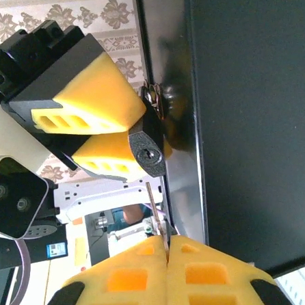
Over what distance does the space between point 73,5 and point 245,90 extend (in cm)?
66.6

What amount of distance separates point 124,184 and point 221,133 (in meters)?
0.402

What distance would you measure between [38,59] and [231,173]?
0.131 meters

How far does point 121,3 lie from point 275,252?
678mm

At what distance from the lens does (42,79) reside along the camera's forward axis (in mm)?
139

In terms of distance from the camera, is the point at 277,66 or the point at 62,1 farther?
the point at 62,1

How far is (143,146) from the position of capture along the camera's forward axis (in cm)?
12.0

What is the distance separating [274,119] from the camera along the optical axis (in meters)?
0.110

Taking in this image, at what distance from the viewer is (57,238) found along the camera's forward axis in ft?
3.360

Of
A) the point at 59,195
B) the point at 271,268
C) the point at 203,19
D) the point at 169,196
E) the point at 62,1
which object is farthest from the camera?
the point at 62,1

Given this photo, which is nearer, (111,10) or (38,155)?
(38,155)

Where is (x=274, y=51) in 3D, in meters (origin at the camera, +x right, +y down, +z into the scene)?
(0.045, -0.038, 0.097)

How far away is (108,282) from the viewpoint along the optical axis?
0.216 feet

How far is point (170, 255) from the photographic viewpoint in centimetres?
7.6

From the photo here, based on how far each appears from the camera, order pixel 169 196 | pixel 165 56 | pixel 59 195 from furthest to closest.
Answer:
pixel 59 195 → pixel 169 196 → pixel 165 56

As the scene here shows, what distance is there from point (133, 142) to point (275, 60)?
0.066 meters

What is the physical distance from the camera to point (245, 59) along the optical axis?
0.316ft

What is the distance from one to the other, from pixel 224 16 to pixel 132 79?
0.687 m

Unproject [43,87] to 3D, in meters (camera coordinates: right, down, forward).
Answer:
(-0.054, -0.032, 0.133)

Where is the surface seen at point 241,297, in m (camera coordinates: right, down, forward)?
(0.019, 0.031, 0.057)

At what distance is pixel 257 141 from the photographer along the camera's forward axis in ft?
0.372

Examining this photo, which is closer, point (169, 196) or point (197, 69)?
point (197, 69)

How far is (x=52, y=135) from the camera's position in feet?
0.588
